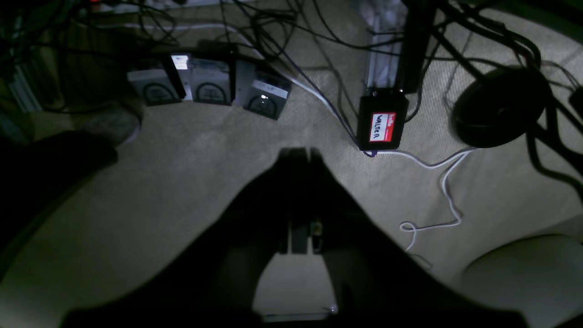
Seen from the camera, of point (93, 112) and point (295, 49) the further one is point (93, 112).
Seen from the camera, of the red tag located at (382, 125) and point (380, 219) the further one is point (380, 219).
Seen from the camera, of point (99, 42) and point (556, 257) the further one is point (556, 257).
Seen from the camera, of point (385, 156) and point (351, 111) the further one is point (385, 156).
